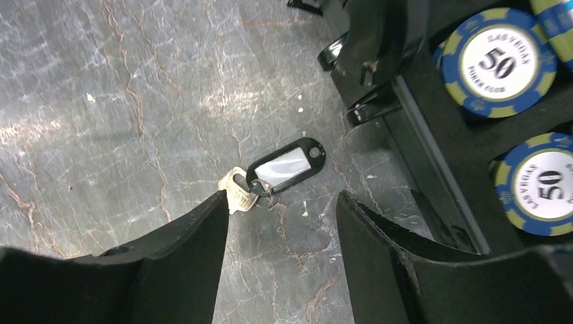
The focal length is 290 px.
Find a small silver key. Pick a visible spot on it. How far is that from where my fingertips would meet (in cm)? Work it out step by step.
Where the fingertips would meet: pixel (281, 195), depth: about 15.0 cm
Small silver key: pixel (241, 199), depth: about 17.3 cm
Ahead = object depth - fingertip depth = 17.3 - 15.0 = 2.3 cm
Right of the fingertips: about -2.4 cm
Down from the fingertips: about 0.5 cm
Straight-line distance = sqrt(ahead^2 + right^2 + down^2) = sqrt(2.3^2 + (-2.4)^2 + 0.5^2) = 3.4 cm
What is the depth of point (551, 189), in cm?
11.0
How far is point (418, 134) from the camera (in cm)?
11.0
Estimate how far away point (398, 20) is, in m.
0.074
